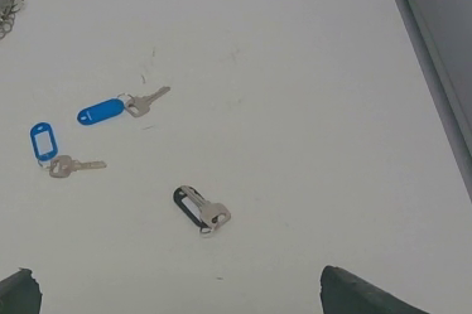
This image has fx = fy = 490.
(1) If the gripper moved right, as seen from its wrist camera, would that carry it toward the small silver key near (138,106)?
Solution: no
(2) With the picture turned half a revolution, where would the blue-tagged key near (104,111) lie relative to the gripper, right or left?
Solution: right
